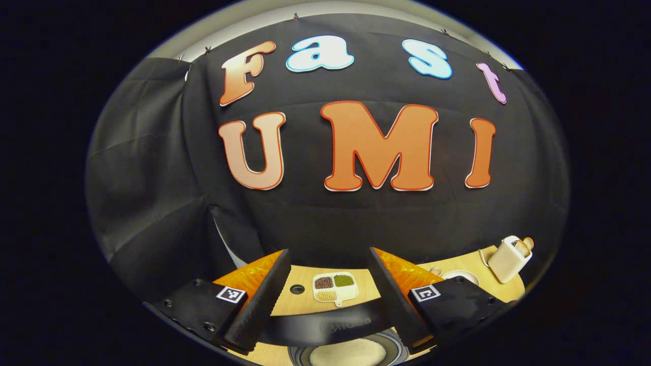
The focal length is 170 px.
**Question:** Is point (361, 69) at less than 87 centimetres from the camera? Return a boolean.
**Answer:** True

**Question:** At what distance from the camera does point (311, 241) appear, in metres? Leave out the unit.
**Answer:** 0.628

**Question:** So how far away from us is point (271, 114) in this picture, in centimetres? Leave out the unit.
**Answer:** 47.7

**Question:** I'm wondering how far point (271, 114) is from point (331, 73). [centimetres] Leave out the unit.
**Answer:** 25.5

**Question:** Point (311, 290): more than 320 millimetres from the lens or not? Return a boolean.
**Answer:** True

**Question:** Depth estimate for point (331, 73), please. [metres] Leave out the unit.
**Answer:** 0.413

